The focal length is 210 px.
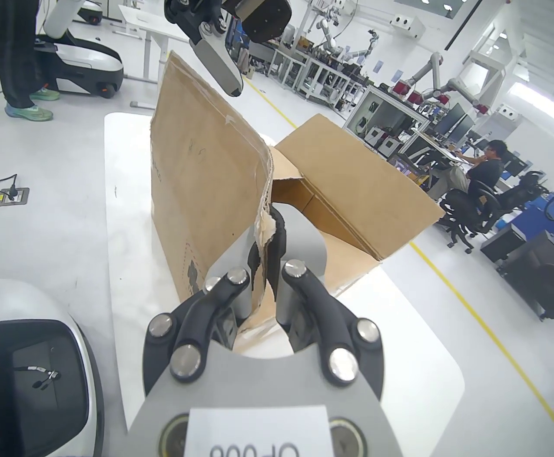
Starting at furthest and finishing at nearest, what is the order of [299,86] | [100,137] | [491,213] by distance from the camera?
[299,86] > [491,213] > [100,137]

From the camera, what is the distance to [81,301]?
724mm

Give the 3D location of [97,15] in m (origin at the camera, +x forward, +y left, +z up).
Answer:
(2.487, 2.626, 3.109)

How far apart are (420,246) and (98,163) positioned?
2.72 metres

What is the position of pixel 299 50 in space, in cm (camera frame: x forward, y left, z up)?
(417.7, -47.9, 384.4)

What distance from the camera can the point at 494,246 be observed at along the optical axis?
8.585 feet

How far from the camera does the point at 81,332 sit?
48.9 centimetres

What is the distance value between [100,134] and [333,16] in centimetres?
493.4

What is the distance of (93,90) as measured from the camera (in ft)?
4.84

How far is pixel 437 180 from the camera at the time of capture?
3060 mm

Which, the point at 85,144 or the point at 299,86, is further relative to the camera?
the point at 299,86

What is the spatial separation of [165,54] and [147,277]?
2.03 meters

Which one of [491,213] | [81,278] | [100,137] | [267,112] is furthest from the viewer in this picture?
[267,112]

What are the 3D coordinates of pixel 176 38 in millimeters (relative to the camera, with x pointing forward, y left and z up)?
(1489, 805, 1514)

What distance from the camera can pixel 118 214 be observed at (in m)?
0.39

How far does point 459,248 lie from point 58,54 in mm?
4174

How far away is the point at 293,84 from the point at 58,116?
14.128 ft

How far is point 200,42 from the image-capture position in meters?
0.15

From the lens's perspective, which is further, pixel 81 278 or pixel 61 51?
pixel 61 51

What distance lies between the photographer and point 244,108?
8.642 feet

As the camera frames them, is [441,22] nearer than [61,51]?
No

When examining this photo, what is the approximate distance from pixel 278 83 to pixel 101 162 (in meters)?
4.27

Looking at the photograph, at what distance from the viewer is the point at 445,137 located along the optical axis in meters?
2.64
